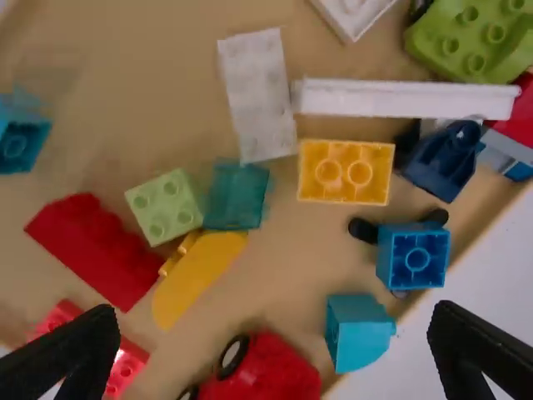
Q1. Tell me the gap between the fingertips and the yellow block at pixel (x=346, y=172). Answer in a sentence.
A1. I estimate 0.094 meters.

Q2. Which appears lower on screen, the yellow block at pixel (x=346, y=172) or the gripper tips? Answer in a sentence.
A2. The gripper tips are lower in the camera image.

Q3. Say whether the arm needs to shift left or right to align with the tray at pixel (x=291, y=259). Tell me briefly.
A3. Should be right.

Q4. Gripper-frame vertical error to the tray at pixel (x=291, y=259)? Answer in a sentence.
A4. You'd move 0.048 meters down.

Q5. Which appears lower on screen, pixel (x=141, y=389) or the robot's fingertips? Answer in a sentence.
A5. Pixel (x=141, y=389) is lower in the photo.

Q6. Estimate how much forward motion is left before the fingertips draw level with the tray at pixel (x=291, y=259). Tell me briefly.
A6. 0.096 meters more.

